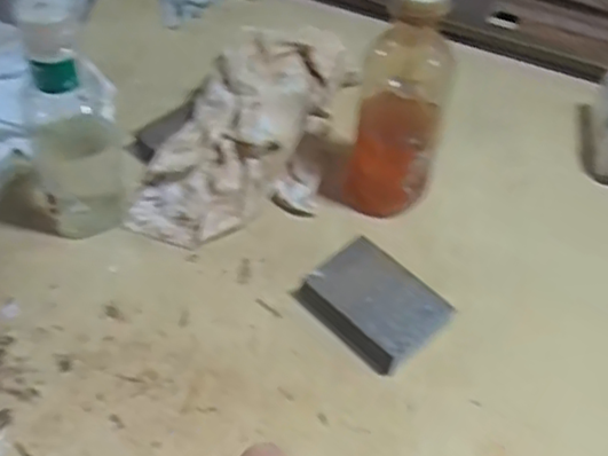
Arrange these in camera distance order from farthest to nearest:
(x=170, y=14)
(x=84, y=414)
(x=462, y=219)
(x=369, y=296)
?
(x=170, y=14)
(x=462, y=219)
(x=369, y=296)
(x=84, y=414)

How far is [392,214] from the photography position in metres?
0.640

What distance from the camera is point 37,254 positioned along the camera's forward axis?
23.44 inches

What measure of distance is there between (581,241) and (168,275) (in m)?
0.352

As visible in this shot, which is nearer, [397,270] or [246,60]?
[397,270]

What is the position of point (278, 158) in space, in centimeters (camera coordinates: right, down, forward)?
(-2.1, -5.9, 62.5)

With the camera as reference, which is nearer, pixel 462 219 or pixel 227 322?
pixel 227 322

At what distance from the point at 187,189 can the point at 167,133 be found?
0.183ft

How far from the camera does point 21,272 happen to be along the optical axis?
580mm

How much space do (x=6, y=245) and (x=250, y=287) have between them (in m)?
0.204

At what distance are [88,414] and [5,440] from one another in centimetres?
5.7

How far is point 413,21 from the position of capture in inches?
20.57

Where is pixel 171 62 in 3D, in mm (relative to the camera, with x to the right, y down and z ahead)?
(-139, -173, 767)

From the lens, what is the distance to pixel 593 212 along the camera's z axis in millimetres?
668

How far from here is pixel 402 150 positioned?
606mm

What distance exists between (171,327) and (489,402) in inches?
9.49

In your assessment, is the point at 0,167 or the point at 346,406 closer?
the point at 346,406

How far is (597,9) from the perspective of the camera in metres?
0.838

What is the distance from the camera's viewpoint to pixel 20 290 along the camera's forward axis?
0.570 meters

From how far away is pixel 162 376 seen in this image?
1.740 feet

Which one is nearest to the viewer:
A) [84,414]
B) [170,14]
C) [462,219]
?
[84,414]

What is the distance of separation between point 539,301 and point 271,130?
0.852ft

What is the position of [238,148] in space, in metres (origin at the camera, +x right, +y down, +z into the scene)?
(-0.056, -0.068, 0.630)
